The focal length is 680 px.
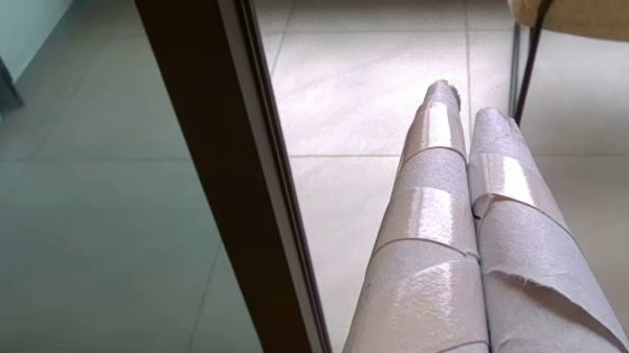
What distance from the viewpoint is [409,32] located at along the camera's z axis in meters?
1.97

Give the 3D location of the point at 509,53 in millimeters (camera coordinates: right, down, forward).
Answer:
(540, -342, 1851)

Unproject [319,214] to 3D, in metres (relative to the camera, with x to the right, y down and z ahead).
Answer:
(0.014, 0.088, 1.564)

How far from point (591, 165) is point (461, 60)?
20.34 inches

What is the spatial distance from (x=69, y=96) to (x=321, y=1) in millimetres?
1491

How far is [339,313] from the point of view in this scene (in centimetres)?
137.4

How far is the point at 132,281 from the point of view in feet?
3.24

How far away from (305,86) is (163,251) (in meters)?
1.02

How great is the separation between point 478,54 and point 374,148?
453mm

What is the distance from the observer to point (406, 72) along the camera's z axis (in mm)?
1858

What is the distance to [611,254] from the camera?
4.409 ft

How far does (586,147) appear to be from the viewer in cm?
155.2

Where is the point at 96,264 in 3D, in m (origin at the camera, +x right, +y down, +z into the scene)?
(-0.292, 0.121, 0.965)

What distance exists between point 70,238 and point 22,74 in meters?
0.27

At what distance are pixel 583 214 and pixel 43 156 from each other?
1.08m

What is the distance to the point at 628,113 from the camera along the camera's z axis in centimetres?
159.7

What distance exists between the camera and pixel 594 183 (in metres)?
1.48

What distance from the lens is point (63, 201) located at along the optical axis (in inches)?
34.20
